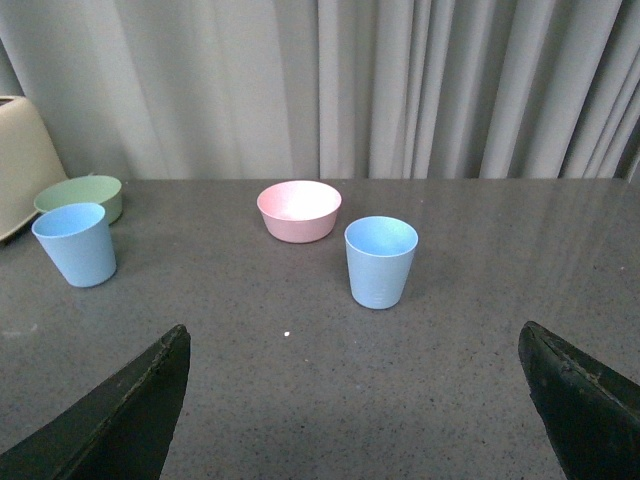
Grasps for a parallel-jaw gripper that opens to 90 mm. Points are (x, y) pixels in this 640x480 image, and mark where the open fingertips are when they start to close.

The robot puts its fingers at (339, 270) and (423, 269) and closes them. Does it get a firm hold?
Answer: Yes

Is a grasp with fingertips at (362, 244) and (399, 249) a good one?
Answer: No

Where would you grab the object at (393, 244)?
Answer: [[338, 253], [421, 260]]

